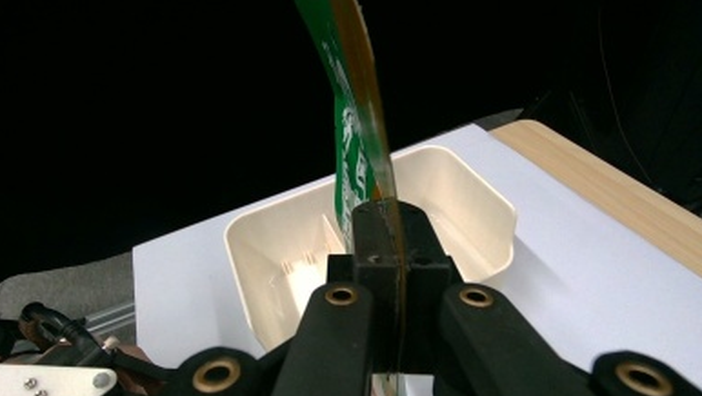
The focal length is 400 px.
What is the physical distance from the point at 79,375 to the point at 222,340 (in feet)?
0.637

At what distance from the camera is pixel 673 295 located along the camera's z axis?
1.166 feet

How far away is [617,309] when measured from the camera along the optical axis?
0.352 meters

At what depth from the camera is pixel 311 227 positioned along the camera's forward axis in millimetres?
407

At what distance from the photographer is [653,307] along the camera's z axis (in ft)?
1.144

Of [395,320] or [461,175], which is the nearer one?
[395,320]

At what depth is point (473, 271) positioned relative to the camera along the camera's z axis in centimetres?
39.7

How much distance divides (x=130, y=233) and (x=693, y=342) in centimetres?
129.9

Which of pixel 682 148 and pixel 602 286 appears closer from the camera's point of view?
pixel 602 286

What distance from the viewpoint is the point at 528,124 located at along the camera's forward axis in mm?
625

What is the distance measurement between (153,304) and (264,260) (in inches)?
5.24

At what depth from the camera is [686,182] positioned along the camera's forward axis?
1.273 metres

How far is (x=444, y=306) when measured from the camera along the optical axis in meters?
0.069

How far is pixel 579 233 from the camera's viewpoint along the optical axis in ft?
1.386

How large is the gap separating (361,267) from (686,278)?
0.427 metres

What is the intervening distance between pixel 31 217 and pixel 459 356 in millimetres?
1355

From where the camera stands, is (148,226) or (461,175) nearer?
(461,175)

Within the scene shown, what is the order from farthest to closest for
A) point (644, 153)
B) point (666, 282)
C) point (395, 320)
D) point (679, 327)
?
point (644, 153)
point (666, 282)
point (679, 327)
point (395, 320)

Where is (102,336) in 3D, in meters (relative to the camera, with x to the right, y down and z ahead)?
(-0.768, 0.430, 1.198)

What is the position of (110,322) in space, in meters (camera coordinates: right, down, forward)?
(-0.764, 0.395, 1.229)

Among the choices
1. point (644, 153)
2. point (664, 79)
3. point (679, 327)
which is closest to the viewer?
point (679, 327)

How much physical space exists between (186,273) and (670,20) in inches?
54.74

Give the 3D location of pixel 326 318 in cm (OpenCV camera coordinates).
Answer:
(-0.4, 2.0, 6.4)
